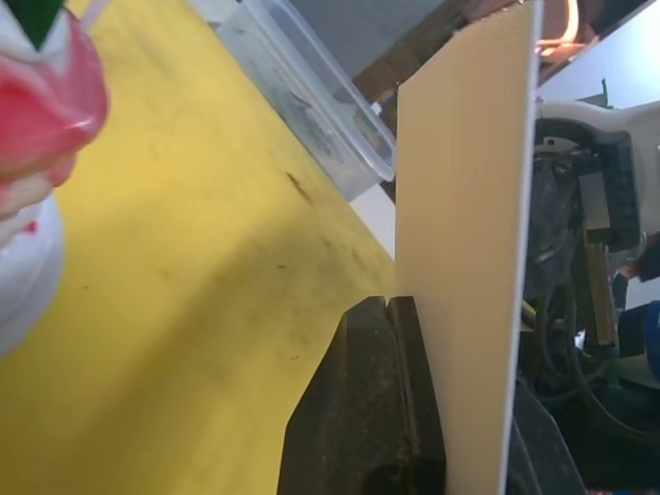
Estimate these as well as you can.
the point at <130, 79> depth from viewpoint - 267 millimetres
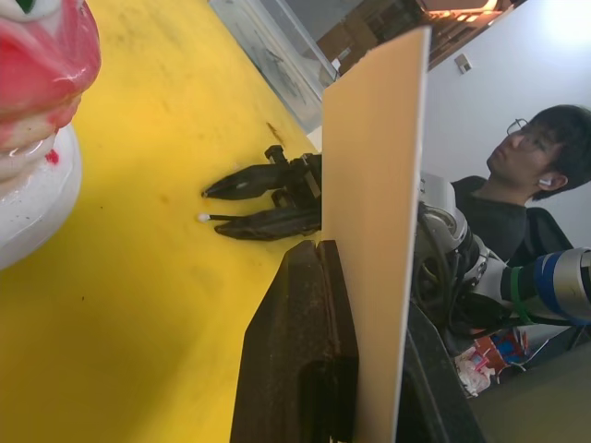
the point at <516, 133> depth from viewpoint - 937 millimetres
